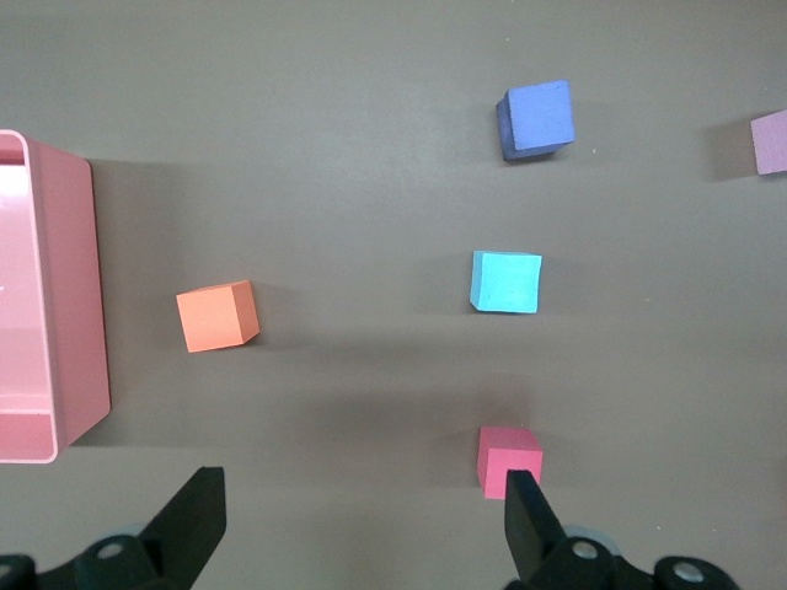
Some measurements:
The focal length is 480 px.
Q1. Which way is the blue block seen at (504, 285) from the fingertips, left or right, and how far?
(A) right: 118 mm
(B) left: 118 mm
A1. A

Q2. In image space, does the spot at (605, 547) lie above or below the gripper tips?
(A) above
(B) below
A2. B

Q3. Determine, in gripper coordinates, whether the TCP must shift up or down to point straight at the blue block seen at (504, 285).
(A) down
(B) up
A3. B

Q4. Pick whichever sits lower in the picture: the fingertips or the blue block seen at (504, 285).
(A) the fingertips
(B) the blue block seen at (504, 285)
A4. A

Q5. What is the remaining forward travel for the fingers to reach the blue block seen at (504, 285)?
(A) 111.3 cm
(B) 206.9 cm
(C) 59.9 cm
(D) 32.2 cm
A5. D

